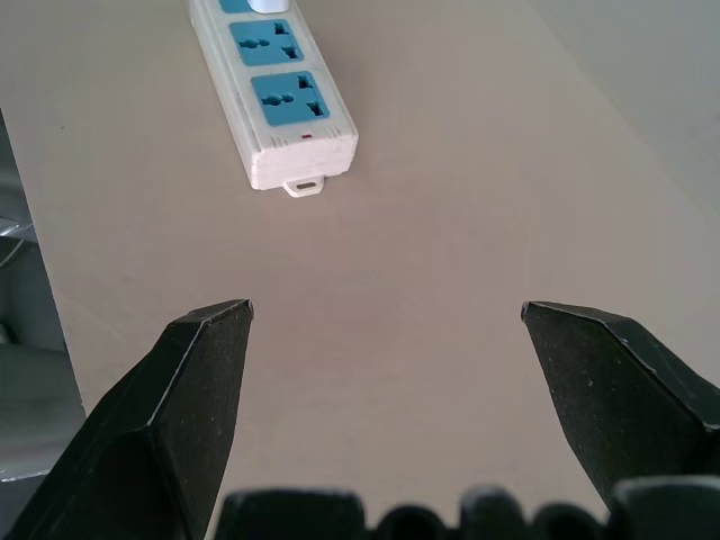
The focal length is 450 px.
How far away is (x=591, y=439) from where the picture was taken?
7.9cm

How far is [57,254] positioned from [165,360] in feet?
0.604

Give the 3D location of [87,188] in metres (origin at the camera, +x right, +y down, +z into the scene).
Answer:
(-0.138, -0.042, 0.227)

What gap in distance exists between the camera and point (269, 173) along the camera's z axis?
23.7 centimetres

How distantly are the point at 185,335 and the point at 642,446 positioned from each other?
0.074 meters

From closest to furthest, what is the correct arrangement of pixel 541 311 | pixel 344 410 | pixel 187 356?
pixel 187 356 < pixel 541 311 < pixel 344 410

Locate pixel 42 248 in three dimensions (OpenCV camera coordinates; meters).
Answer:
(-0.150, -0.010, 0.211)

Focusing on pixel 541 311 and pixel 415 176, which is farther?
pixel 415 176

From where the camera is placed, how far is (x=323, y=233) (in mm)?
257

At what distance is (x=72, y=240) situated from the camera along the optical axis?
216mm

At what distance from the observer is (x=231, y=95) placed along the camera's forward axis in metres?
0.233

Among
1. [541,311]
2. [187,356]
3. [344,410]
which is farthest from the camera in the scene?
[344,410]

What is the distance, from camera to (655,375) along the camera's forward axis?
64mm

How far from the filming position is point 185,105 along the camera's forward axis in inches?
10.46

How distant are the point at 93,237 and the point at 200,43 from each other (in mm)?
133

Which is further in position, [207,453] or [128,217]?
[128,217]

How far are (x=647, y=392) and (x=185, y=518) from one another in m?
0.071

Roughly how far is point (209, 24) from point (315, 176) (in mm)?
105

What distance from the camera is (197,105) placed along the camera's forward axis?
0.269m

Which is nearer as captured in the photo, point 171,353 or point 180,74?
point 171,353

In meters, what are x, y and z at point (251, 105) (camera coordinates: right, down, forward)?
(-0.053, -0.085, 0.229)

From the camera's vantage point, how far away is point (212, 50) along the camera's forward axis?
248 millimetres

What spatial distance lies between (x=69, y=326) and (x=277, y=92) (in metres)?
0.154
